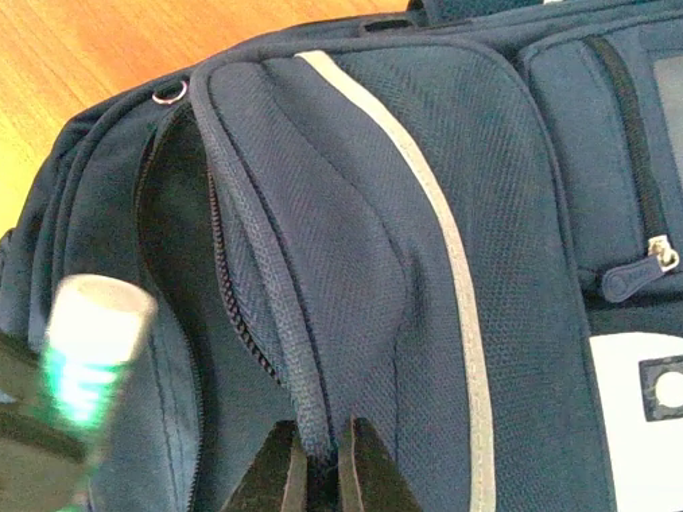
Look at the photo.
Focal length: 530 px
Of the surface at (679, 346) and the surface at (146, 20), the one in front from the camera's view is the surface at (679, 346).
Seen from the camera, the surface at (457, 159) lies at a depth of 7.7 inches.
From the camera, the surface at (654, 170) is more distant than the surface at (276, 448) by 6.2 inches.
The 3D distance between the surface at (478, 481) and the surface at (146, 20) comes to 13.7 inches.
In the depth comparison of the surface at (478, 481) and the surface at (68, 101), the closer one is the surface at (478, 481).
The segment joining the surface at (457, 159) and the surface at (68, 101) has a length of 10.9 inches.
